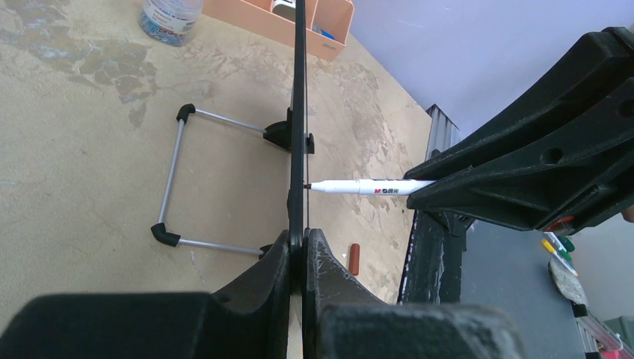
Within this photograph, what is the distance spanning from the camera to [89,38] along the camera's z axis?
326 mm

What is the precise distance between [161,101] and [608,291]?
1214 mm

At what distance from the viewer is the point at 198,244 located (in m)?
0.294

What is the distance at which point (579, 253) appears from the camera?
37.72 inches

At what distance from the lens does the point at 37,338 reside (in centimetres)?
3.1

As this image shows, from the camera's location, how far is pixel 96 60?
0.319 metres

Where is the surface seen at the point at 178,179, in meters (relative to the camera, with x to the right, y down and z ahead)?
(-0.140, -0.003, 0.313)

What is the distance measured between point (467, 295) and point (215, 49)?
20.70 inches

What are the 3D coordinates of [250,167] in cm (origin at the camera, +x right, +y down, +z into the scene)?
(-8.4, -1.8, 37.6)

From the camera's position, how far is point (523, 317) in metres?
0.590

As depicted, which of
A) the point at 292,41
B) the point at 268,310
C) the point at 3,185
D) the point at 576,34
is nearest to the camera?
the point at 268,310

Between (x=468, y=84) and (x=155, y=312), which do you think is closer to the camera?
(x=155, y=312)

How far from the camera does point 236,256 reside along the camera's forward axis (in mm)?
313

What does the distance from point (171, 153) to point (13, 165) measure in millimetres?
117

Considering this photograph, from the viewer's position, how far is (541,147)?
0.523 feet

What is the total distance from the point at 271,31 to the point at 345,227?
1.100 feet

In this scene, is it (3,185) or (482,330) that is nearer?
(482,330)

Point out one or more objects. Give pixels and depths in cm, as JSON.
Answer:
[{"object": "marker", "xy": [366, 187], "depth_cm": 19.5}, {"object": "small jar", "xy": [170, 15], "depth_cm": 35.7}]
